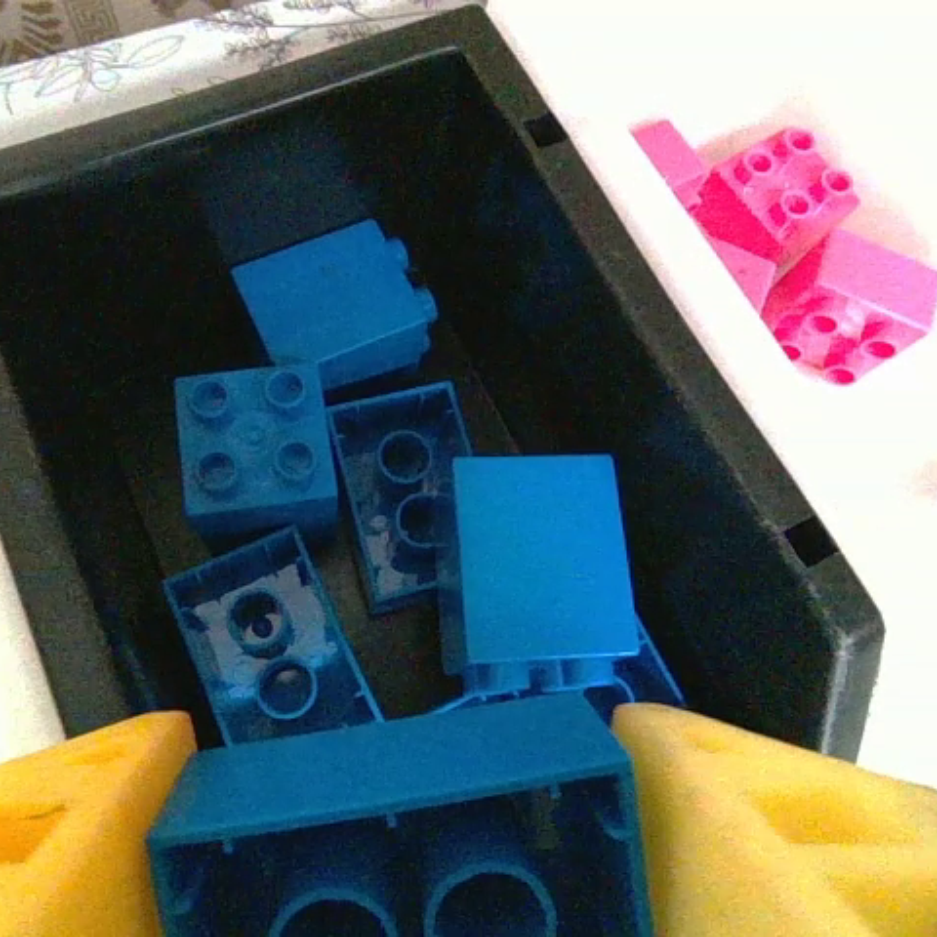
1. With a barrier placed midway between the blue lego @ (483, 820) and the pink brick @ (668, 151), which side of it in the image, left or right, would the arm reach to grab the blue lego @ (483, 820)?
Left
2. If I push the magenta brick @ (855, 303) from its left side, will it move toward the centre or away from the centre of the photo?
Away from the centre
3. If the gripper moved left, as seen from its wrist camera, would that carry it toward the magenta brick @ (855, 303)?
No
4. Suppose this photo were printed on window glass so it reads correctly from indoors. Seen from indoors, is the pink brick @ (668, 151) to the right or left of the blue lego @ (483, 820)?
Right
